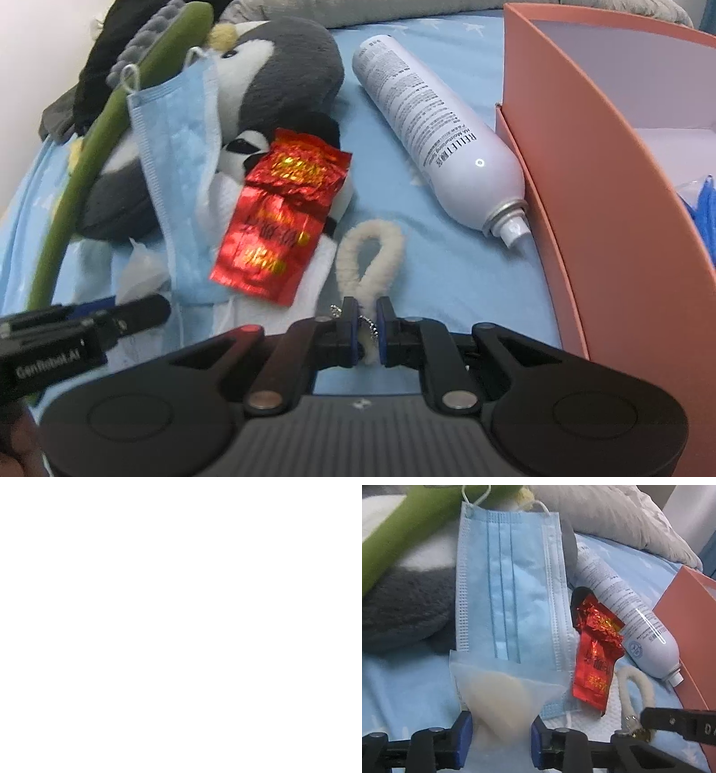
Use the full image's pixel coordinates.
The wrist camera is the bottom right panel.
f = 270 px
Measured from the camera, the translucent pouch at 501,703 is 0.144 m away.
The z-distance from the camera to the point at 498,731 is 0.141 m.
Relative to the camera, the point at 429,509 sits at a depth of 0.176 m.
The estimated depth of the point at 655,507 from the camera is 1.040 m.
